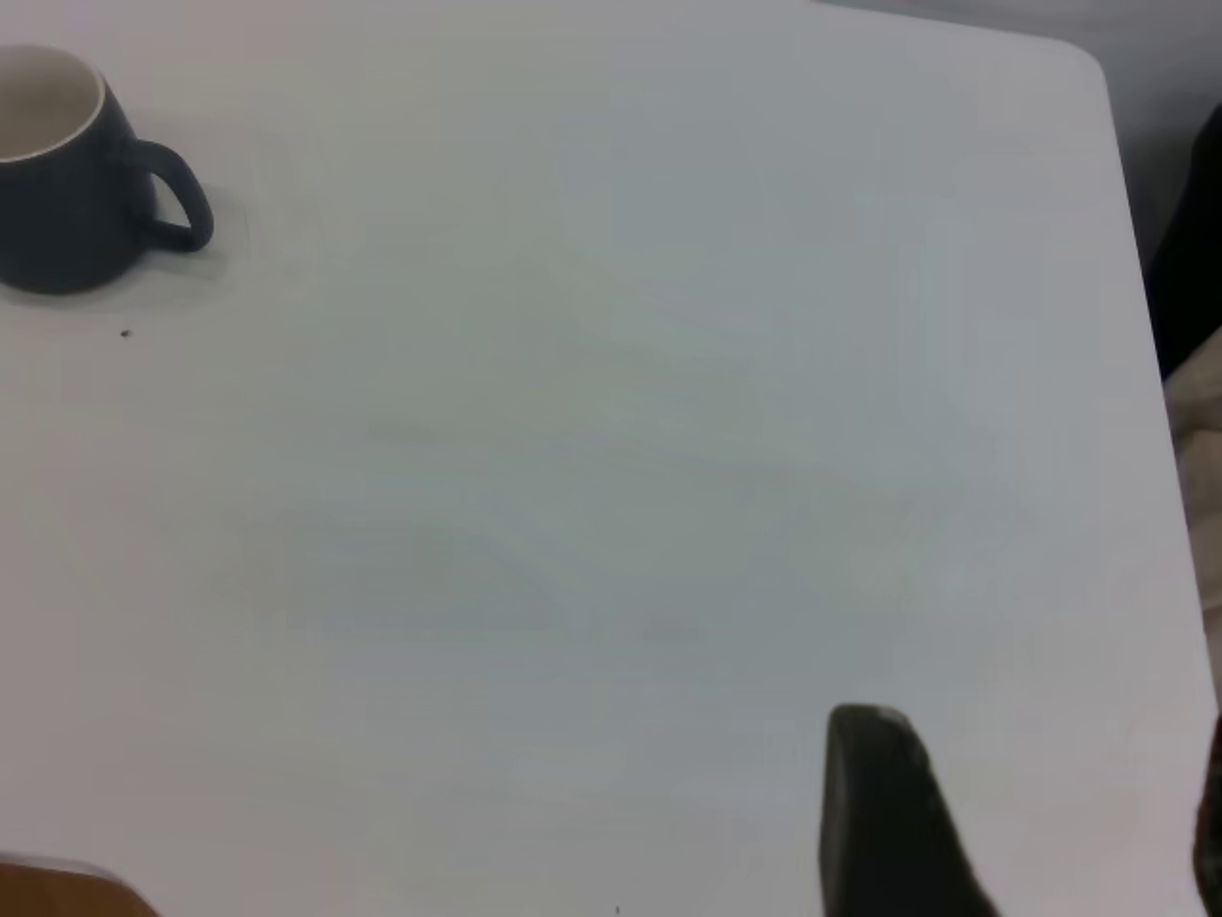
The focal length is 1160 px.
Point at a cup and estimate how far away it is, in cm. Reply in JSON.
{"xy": [60, 213], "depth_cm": 51.2}
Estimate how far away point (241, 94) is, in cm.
64.2
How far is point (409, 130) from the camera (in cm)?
64.2
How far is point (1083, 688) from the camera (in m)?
0.513
